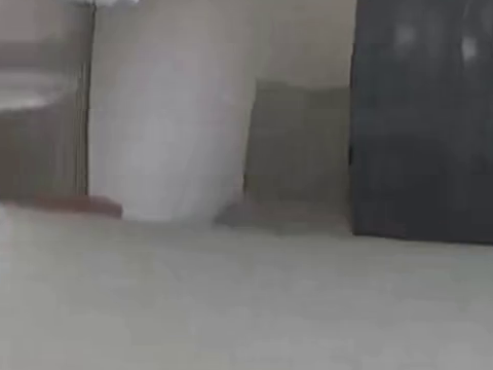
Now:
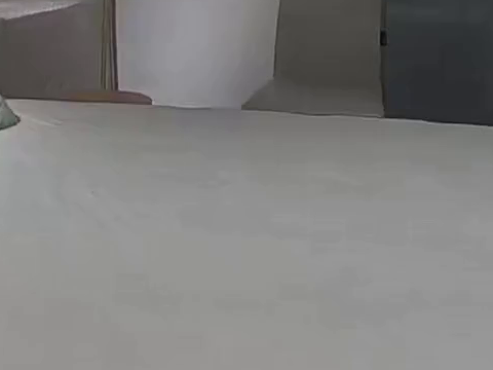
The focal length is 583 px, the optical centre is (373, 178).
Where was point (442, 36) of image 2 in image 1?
[408, 146]
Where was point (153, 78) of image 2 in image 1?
[123, 179]
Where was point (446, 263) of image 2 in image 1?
out of view
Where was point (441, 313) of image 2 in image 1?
out of view
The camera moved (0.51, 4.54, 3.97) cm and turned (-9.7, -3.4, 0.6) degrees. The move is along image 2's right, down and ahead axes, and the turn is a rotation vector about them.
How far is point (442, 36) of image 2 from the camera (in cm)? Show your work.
In image 1: (408, 146)
Lens distortion: small
Without the rotation = (408, 146) rotated by (9.7, 3.4, -0.6) degrees = (443, 44)
Parallax in y = 44 − 36 = 8 px, too small to triangulate
Depth by eye ≈ 282.3 cm
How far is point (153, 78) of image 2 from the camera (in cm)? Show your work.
In image 1: (123, 179)
Lens distortion: too large to triangulate
Depth by eye ≈ 284.1 cm
